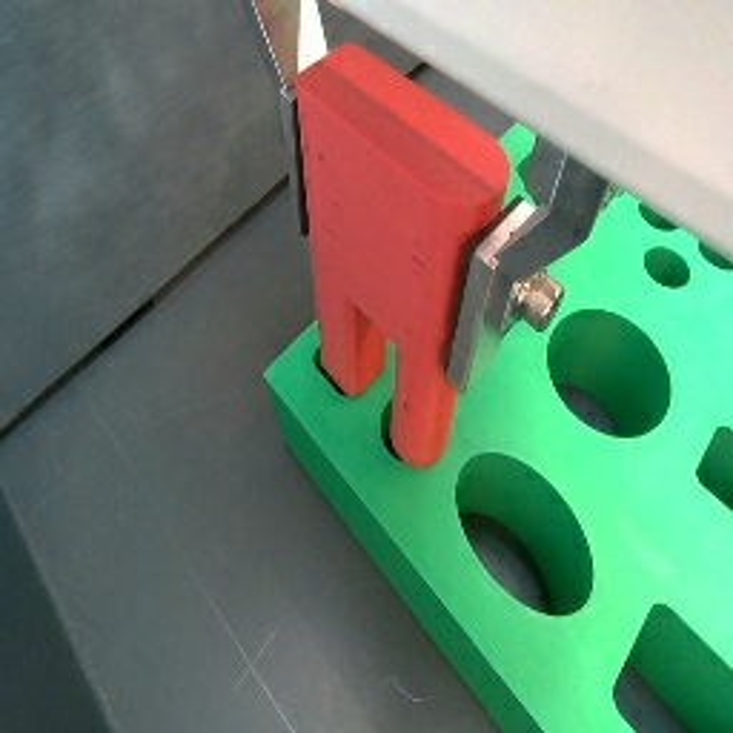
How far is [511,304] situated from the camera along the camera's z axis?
11.5 cm

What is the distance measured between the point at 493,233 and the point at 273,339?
0.629ft

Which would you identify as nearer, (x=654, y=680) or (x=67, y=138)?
(x=654, y=680)

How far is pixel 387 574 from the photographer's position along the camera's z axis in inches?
7.98

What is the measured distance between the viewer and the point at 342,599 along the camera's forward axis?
21.0cm

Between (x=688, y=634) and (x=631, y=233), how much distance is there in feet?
0.492

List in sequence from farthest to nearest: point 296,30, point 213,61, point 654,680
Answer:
point 213,61, point 654,680, point 296,30

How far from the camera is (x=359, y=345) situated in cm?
18.6

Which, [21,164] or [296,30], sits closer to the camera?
[296,30]

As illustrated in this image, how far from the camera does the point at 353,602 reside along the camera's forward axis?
209 mm

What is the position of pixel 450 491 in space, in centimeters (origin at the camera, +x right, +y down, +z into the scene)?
(3.7, 3.6, 17.9)

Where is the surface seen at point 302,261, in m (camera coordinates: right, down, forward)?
(-0.038, -0.056, 0.309)

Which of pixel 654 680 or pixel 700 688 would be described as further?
pixel 654 680

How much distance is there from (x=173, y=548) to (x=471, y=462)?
0.150 meters

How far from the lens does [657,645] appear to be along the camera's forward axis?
6.74 inches

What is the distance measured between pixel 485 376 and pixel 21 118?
27.9cm

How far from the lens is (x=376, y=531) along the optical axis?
18.4cm

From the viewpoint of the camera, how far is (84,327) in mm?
275

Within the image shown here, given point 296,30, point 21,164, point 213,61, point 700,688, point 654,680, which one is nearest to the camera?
point 296,30

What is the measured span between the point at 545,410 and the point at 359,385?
0.080m

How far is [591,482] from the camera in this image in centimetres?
17.7

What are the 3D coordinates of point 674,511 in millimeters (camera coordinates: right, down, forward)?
(121, 41, 170)

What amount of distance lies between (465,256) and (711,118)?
67 millimetres
